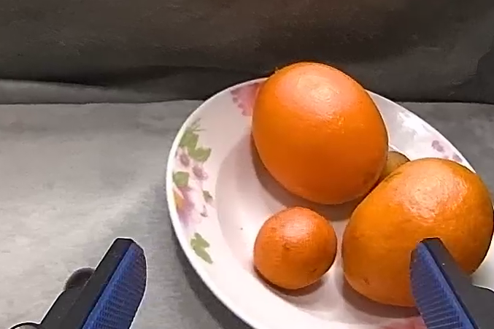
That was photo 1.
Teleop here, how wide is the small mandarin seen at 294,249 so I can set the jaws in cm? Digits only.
3.4
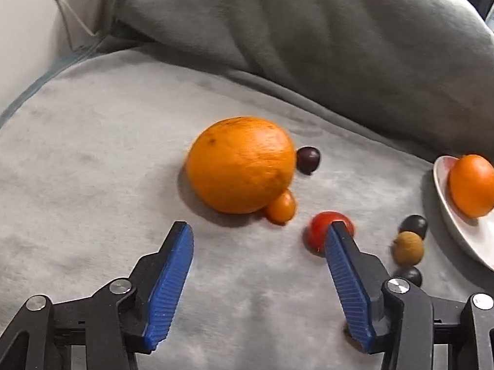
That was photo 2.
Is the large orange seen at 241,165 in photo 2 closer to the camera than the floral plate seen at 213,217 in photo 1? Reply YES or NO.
YES
